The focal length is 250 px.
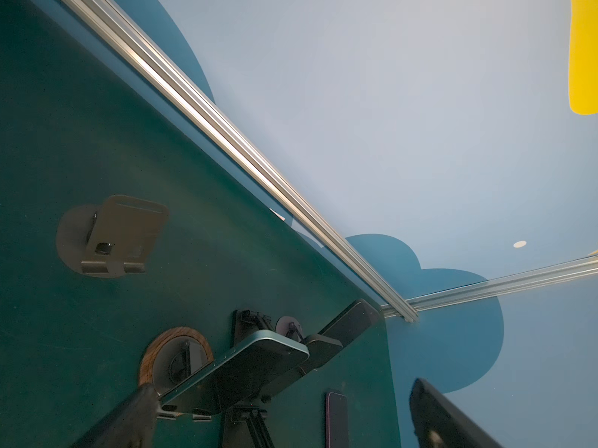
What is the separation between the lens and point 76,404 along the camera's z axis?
0.20 m

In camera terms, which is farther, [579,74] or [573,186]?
[573,186]

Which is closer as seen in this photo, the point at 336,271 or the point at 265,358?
the point at 265,358

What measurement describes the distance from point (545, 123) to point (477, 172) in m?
0.10

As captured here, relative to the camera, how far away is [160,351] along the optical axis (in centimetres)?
26.7

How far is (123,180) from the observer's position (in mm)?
320

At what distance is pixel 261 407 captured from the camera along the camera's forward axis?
0.35 m

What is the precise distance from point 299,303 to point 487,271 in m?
0.55

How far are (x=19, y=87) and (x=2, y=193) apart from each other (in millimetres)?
124

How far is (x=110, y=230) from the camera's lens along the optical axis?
0.720 ft

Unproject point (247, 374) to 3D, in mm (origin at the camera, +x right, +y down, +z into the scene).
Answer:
(-47, 127, 214)

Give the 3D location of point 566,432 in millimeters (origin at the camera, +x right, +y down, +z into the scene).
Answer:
(580, 422, 541)

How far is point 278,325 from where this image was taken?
44.2cm

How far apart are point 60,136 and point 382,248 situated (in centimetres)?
63.6

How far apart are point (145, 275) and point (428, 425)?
0.32 meters

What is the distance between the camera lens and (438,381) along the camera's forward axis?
2.320 feet

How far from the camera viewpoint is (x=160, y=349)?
0.27 metres

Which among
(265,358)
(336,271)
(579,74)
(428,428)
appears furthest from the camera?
(336,271)

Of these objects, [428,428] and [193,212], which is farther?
[193,212]

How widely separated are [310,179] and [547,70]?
348 mm

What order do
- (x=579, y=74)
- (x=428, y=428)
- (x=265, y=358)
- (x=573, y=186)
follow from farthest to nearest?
(x=573, y=186) > (x=579, y=74) > (x=265, y=358) > (x=428, y=428)

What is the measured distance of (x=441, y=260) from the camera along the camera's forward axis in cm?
68.3

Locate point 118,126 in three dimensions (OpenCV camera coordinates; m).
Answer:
(-0.250, -0.125, 0.343)
